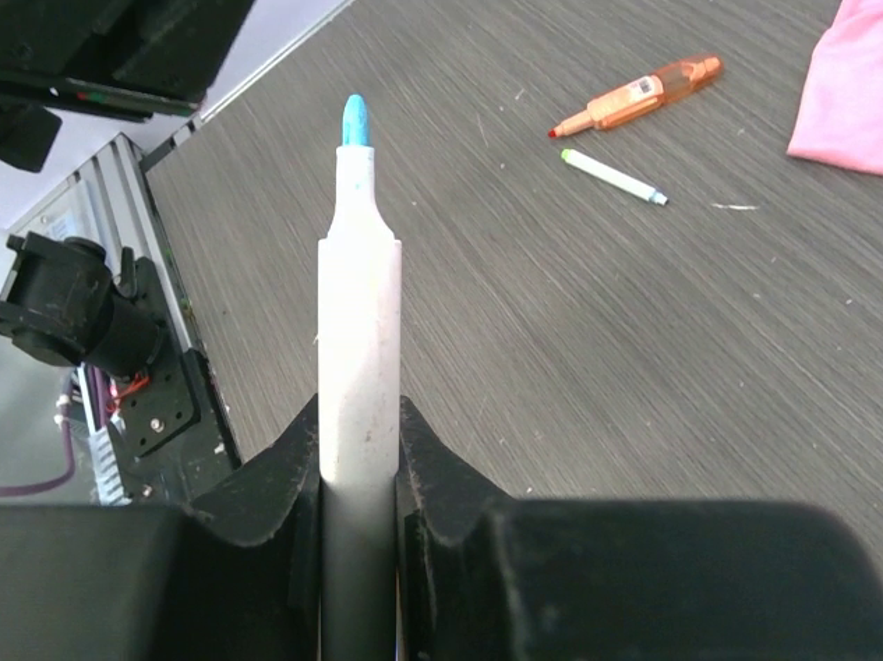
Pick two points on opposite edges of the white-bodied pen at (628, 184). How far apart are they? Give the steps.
Actual span: about 8.0 cm
Edge pixels: (563, 153), (666, 202)
Span in the image = sqrt((666 - 563)^2 + (202 - 153)^2) = 114 px
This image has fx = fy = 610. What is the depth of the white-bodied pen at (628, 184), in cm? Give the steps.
Distance from the camera = focal length * actual span / span in the image = 610 * 8.0 / 114 = 42.8 cm
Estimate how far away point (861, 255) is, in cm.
32.8
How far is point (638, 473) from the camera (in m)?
0.34
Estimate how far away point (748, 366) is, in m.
0.33
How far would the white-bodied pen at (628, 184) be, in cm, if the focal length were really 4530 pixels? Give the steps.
Distance from the camera = focal length * actual span / span in the image = 4530 * 8.0 / 114 = 317.9 cm
